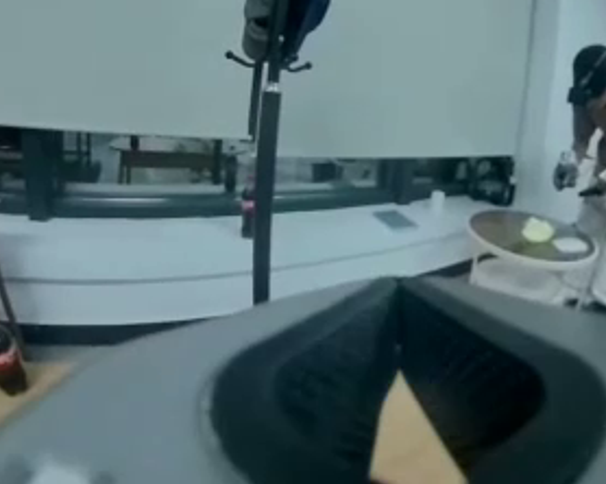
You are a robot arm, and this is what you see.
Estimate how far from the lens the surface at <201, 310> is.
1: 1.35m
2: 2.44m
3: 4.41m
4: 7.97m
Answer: 1
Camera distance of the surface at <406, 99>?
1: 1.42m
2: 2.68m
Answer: 1
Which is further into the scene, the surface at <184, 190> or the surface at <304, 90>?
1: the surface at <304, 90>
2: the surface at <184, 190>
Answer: 2
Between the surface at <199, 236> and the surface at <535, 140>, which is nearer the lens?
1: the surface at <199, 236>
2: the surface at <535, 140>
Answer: 1
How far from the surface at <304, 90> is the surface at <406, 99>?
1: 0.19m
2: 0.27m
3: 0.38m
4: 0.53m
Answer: 4
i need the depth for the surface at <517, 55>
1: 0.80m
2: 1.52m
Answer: 2
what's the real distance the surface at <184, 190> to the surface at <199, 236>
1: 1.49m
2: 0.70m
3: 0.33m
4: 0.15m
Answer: 3
